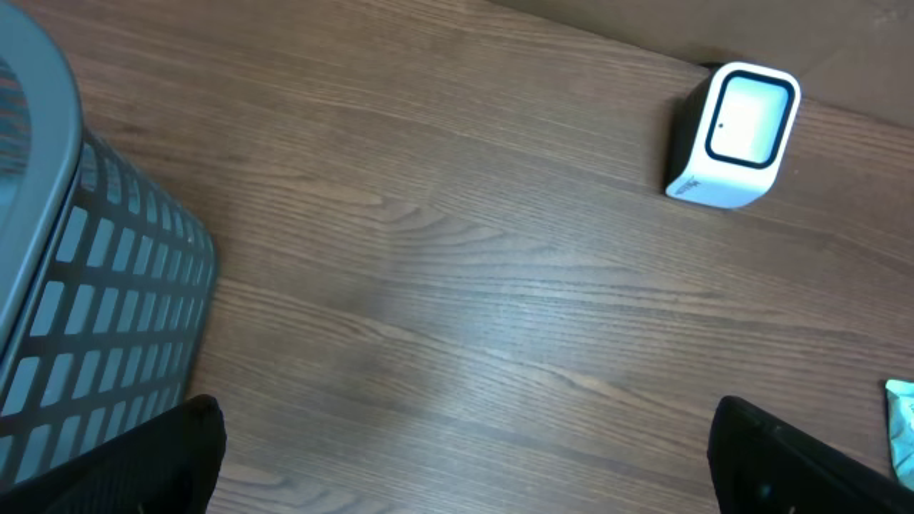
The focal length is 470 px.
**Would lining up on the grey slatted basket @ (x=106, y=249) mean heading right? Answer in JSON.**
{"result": false}

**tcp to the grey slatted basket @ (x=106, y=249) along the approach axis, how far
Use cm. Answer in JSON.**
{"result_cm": 15.4}

